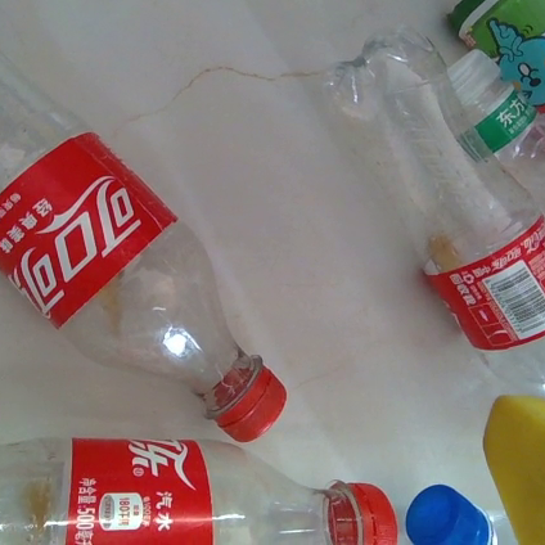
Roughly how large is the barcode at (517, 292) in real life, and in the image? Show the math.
True size ≈ 3.3 cm
Opposite edges: (502, 270), (542, 330)
Size in pixels = √((542 − 502)² + (330 − 270)²) = 72 px
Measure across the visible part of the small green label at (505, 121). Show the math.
True size ≈ 1.9 cm
Opposite edges: (494, 110), (518, 135)
Size in pixels = √((518 − 494)² + (135 − 110)²) = 35 px
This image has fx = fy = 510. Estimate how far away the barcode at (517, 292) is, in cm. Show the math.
Depth = focal length × true size / size in pixels = 510 × 3.3 / 72 = 23.4 cm
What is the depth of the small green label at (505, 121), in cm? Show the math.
Depth = focal length × true size / size in pixels = 510 × 1.9 / 35 = 27.7 cm
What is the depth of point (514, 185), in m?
0.241
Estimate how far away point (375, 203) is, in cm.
28.2
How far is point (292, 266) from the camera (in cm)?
25.6
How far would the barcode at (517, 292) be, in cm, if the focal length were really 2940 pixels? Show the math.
Depth = focal length × true size / size in pixels = 2940 × 3.3 / 72 = 134.8 cm
